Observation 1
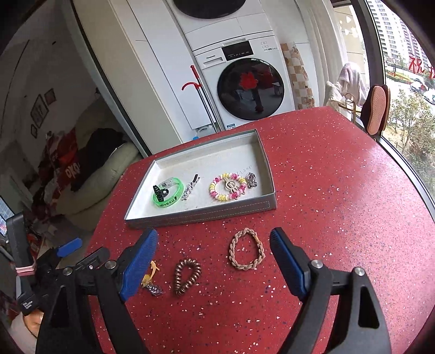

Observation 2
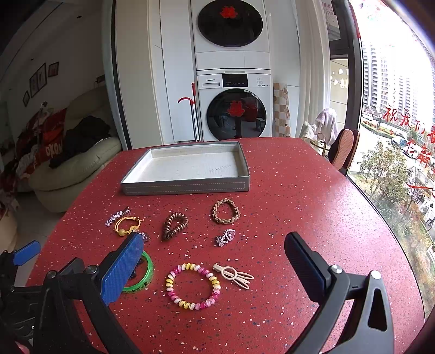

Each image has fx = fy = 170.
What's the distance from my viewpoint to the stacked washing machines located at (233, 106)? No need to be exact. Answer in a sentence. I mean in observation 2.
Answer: It's about 123 centimeters away.
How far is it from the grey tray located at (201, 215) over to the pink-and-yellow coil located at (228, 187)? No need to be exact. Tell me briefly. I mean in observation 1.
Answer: Straight line: 7 centimeters.
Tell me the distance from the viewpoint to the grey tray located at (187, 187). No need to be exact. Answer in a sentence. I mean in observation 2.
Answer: I'd estimate 34 centimeters.
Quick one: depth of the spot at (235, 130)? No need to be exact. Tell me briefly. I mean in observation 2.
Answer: Estimated at 134 centimeters.
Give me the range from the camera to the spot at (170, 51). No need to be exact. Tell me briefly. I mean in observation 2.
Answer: 99 centimeters or so.
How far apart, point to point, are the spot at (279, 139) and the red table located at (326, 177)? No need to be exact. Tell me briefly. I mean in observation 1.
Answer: Roughly 16 centimeters in a straight line.
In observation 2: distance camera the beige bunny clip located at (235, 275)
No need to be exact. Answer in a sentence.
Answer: The beige bunny clip located at (235, 275) sits about 19 centimeters away.
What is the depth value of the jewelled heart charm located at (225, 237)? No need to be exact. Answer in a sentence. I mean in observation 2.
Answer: The depth is 24 centimeters.
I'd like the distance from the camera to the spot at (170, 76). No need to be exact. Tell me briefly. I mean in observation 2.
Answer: About 112 centimeters.
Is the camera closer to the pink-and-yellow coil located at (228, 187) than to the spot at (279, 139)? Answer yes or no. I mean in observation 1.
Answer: Yes
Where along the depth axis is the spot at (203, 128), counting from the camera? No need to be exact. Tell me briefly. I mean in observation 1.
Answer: Looks like 136 centimeters.
